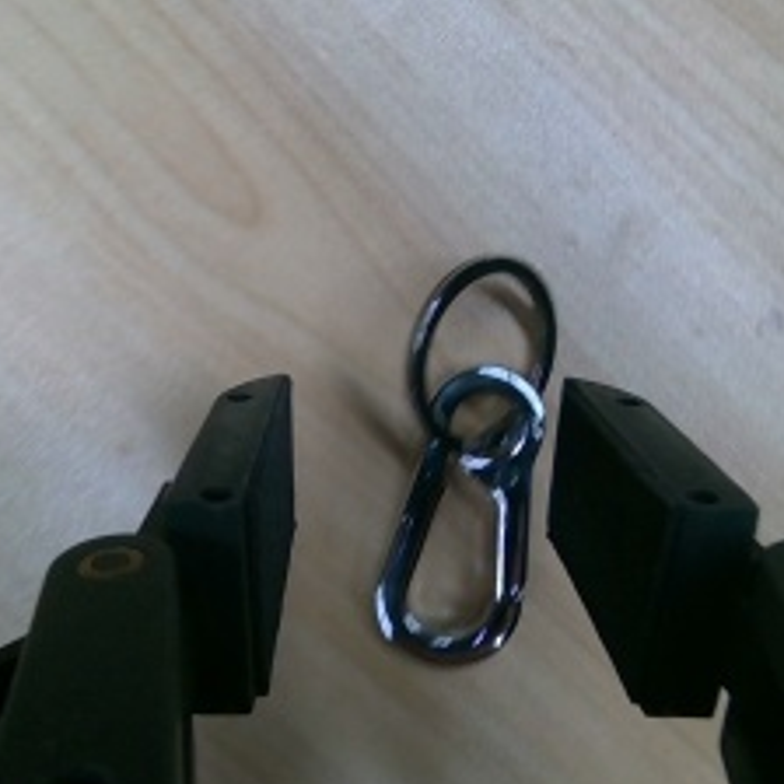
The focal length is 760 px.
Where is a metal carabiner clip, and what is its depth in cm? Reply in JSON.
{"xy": [495, 456], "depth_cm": 11.9}
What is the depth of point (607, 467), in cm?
8.6
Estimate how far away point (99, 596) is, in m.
0.066
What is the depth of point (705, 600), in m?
0.075
